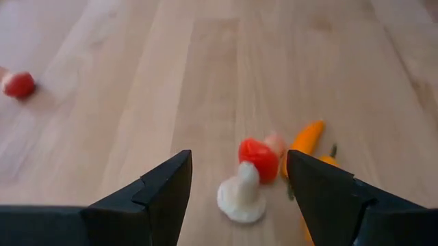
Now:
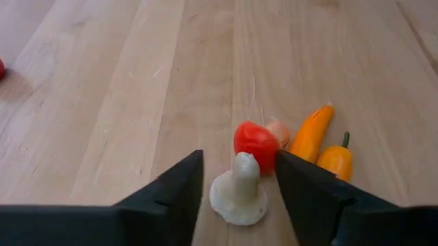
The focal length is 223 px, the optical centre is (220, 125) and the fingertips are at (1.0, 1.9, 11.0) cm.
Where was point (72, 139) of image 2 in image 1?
[96, 146]
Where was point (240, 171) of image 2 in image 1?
[243, 178]
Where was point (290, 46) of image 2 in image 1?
[287, 66]
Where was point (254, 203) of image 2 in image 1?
[254, 205]
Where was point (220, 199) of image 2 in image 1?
[226, 200]
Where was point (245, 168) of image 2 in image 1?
[247, 175]
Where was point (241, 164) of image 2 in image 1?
[243, 172]
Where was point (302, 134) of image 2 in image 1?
[296, 147]
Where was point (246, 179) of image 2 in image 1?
[248, 184]
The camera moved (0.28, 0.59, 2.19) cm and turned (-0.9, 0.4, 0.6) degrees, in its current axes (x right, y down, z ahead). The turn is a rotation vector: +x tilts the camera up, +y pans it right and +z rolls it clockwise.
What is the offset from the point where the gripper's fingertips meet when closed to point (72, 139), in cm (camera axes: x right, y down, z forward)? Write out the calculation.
Match in image 1: (96, 146)
Lens distortion: small
Corrected for the turn = (96, 146) rotated by (0.9, -0.4, -0.6) degrees = (94, 144)
Disparity in x = 94 − 72 = 22 px
Pixels from centre = 94 − 220 = -126 px
Depth = (focal length × move right − pixels from centre × move ahead) ÷ disparity = (223 × 0.28 − (-126) × 2.19) ÷ 22 = (62.44 − (-275.94)) ÷ 22 = 338.38 ÷ 22 = 15.4 cm
Right of the camera ≈ -10.4 cm
Down from the camera ≈ 1.0 cm
From the fingertips = (right, down, depth) − fingertips = (-10.4, 1.0, 15.4) − (1.0, 1.9, 11.0) = (-11.4, -0.9, 4.4) cm
Would closing now pinch that exact spot? no
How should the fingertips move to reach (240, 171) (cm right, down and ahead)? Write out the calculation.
Match in image 1: (243, 178)
Lens distortion: small
Corrected for the turn = (243, 178) rotated by (0.9, -0.4, -0.6) degrees = (242, 174)
Disparity in y = 174 − 171 = 3 px, too small to triangulate
Estimated depth ≈ 9.9 cm
Right of the camera = (x − centre x) × depth ÷ focal length = (240 − 220) × 9.9 ÷ 223 = 0.9 cm
Down from the camera = (y − centre y) × depth ÷ focal length = (171 − 125) × 9.9 ÷ 223 = 2.0 cm
From the fingertips = (right, down, depth) − fingertips = (0.9, 2.0, 9.9) − (1.0, 1.9, 11.0) = (-0.1, 0.1, -1.1) cm
Would closing now pinch that exact spot? yes
